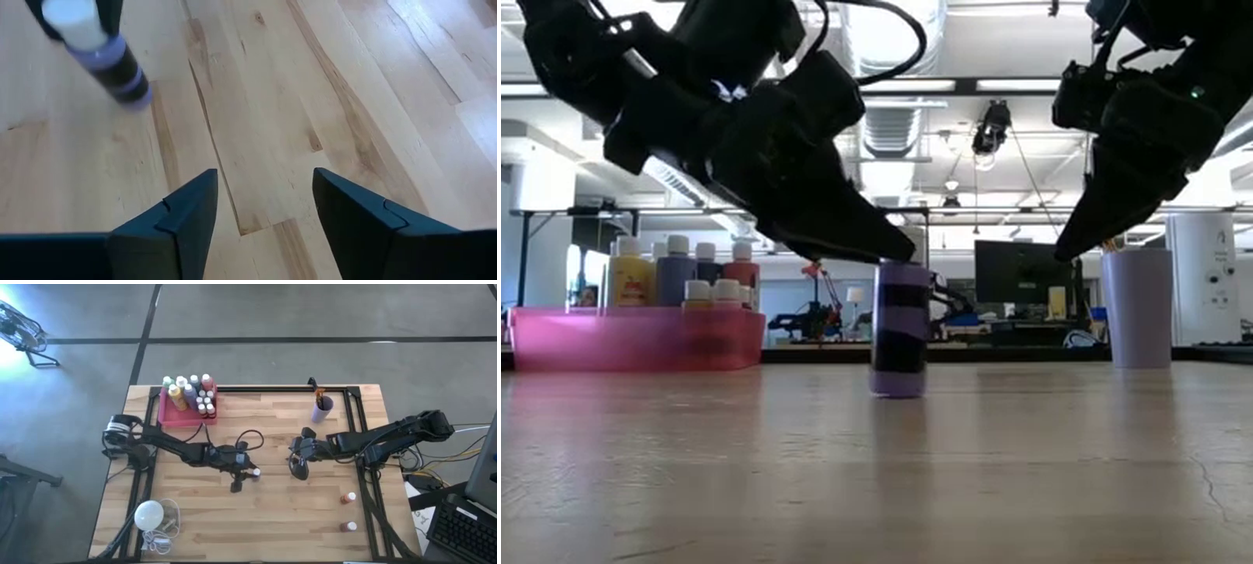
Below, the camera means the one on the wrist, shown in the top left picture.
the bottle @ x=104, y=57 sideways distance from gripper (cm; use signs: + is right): -10
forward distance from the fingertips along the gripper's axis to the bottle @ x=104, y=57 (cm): 6
